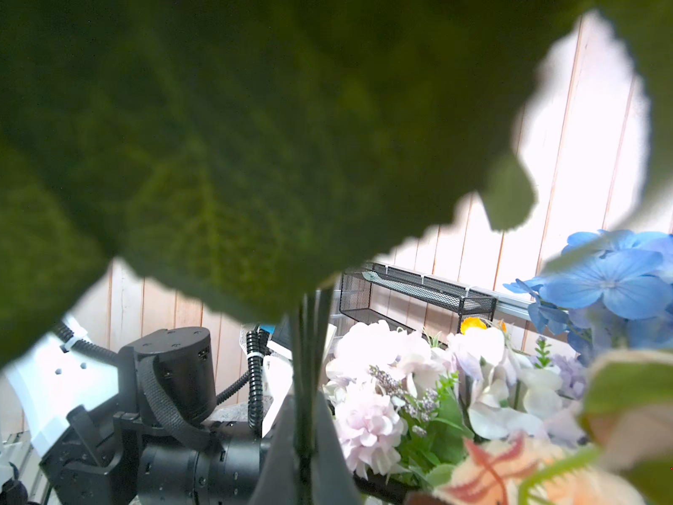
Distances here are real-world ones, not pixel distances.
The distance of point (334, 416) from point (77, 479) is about 19.8 cm.
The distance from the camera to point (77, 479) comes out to 18.5 cm.
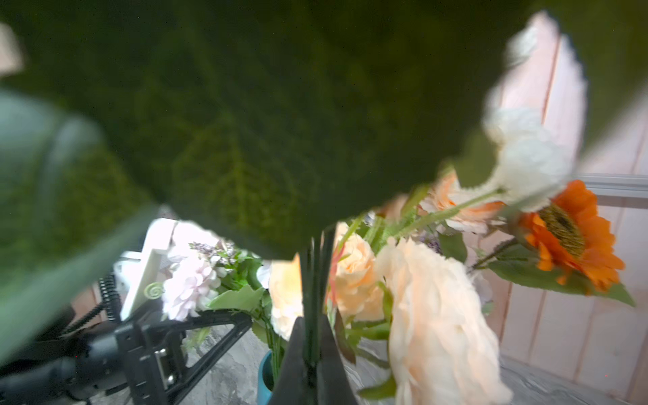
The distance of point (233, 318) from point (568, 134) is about 60.4 cm.
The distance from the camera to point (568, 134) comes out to 40.3 cm.
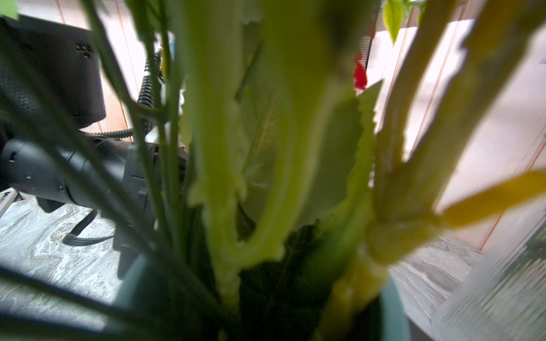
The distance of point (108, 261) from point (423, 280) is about 48.4 cm.
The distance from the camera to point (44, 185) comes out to 13.6 cm.
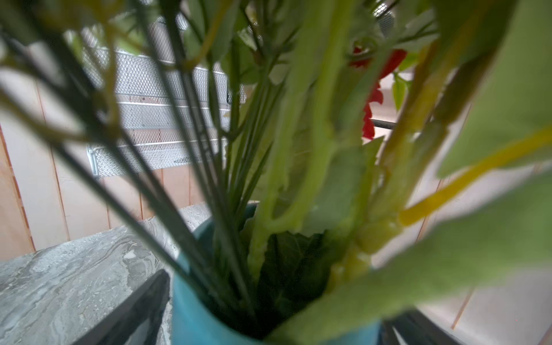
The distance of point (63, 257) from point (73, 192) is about 13.0 cm.
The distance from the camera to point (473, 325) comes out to 28.3 cm.
